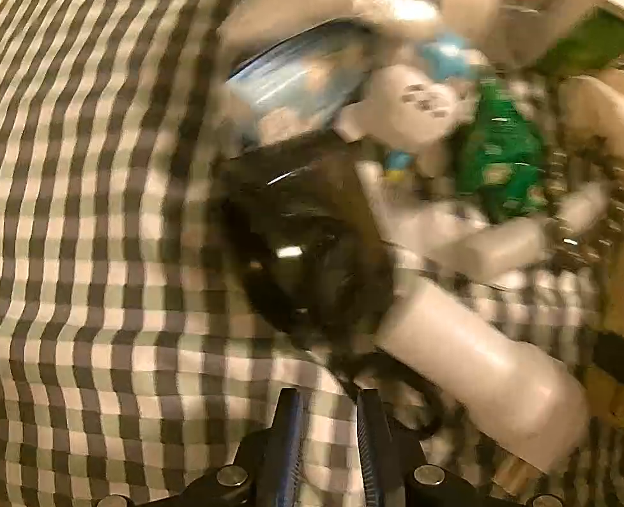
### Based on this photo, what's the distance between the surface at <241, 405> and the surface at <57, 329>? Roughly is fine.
around 13 cm

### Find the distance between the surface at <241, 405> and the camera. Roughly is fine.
around 19 cm

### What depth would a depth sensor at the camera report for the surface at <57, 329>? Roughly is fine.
around 20 cm

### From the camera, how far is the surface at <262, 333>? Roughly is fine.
around 20 cm

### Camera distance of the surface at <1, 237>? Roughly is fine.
around 22 cm

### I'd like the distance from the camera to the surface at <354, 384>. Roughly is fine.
around 19 cm

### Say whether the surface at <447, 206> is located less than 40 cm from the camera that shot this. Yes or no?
yes

